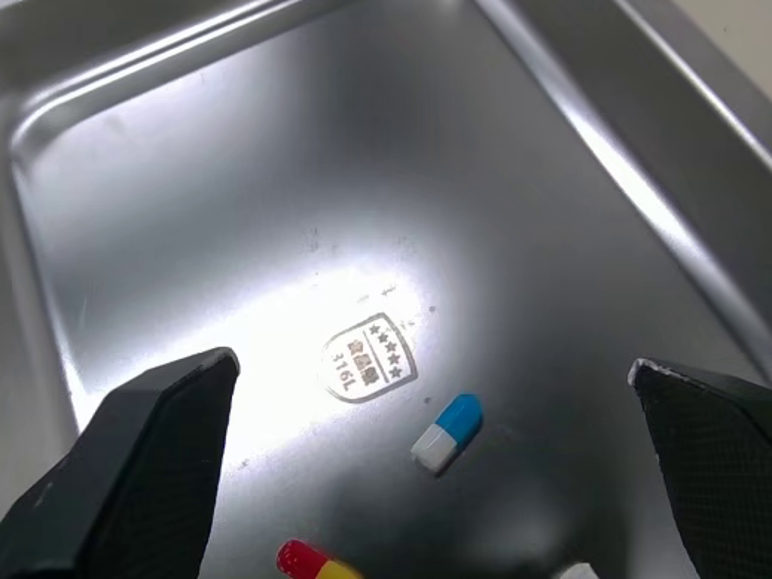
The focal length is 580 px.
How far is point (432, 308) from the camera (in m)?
0.152
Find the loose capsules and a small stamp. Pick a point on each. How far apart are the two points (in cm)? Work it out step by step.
Loose capsules: pixel (448, 432), depth: about 13.5 cm
Small stamp: pixel (371, 356), depth: about 14.8 cm
Offset across the image: about 2.5 cm
Depth offset = 14.8 - 13.5 = 1.3 cm
Total distance = sqrt(offset across the image^2 + depth offset^2) = sqrt(2.5^2 + 1.3^2) = 2.8 cm
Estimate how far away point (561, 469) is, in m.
0.133
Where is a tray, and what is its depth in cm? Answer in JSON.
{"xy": [142, 180], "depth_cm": 17.5}
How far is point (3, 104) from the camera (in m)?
0.181
